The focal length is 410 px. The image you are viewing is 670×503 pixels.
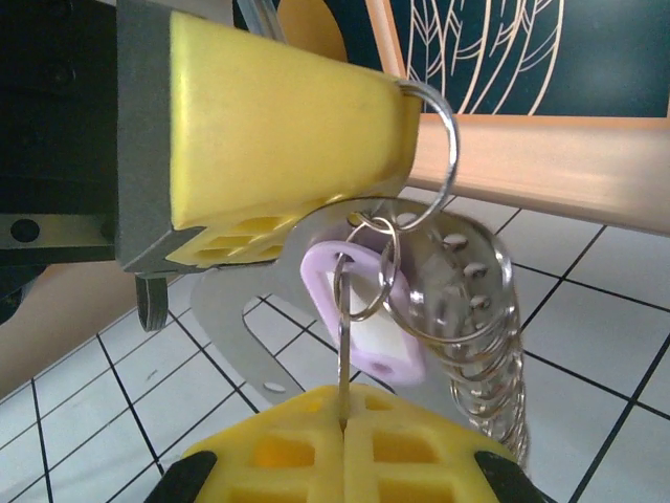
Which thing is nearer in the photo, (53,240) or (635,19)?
(53,240)

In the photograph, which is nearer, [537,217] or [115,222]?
[115,222]

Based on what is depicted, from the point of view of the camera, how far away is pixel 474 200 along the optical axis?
57.8 centimetres

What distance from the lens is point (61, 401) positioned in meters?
0.532

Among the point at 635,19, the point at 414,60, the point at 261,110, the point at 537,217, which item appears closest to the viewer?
the point at 261,110

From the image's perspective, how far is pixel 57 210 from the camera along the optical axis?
0.109 metres

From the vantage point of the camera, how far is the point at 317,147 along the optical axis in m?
0.063

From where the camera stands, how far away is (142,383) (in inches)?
19.98

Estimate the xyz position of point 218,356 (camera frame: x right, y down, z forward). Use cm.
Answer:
(-14.1, 12.2, 49.9)

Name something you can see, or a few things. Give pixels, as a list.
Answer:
- key [344,362]
- keyring [454,157]

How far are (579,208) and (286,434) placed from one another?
530mm

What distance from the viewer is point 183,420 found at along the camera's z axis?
436 mm

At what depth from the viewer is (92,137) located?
10.6 cm

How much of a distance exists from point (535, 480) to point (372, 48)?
0.556 m

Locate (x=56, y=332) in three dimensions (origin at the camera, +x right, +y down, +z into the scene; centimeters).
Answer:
(-43.1, 11.9, 63.3)

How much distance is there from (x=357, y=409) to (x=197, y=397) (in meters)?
0.431

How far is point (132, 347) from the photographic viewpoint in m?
0.574

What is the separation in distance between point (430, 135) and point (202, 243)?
0.584 metres
